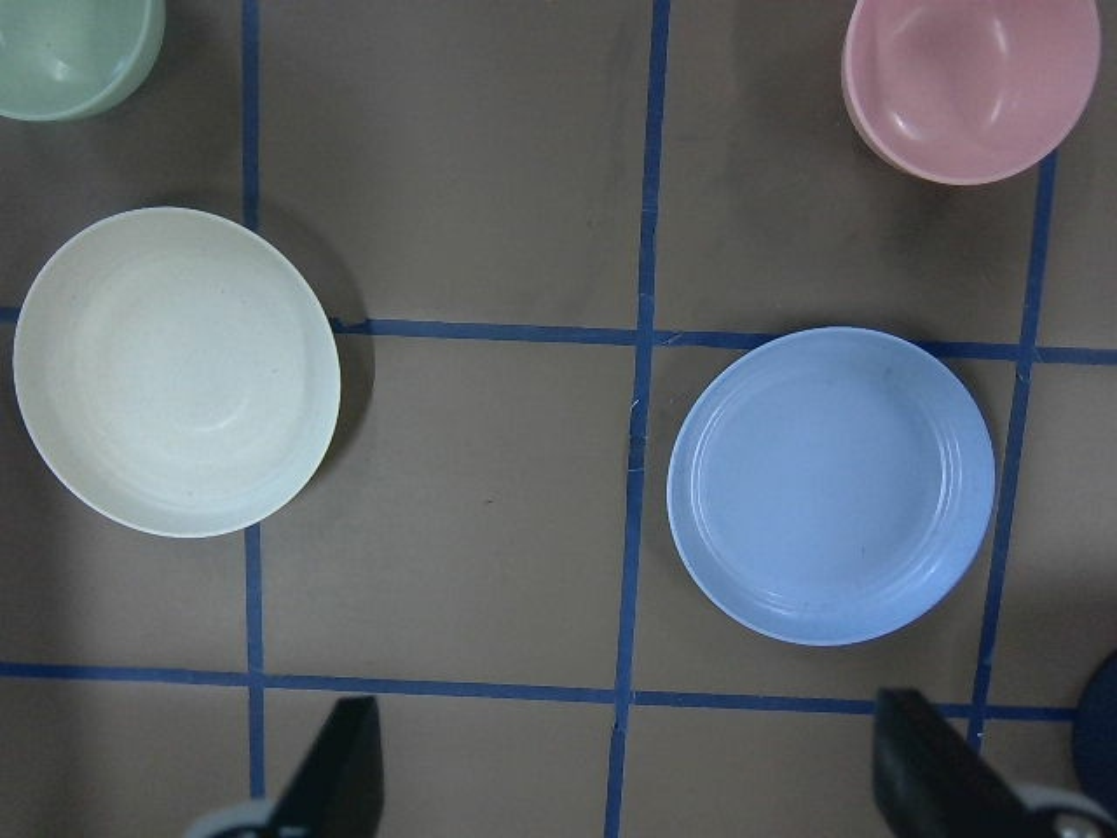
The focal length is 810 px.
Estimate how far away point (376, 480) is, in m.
0.526
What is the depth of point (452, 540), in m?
0.531
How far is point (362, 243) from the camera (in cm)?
50.3
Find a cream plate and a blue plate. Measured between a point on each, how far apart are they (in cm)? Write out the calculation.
Cream plate: pixel (177, 372), depth: about 51.1 cm
Blue plate: pixel (833, 486), depth: about 52.0 cm
Gap in the image plane: about 42.2 cm
Depth gap = 52.0 - 51.1 = 0.9 cm
Straight-line distance = sqrt(gap in the image plane^2 + depth gap^2) = sqrt(42.2^2 + 0.9^2) = 42.2 cm
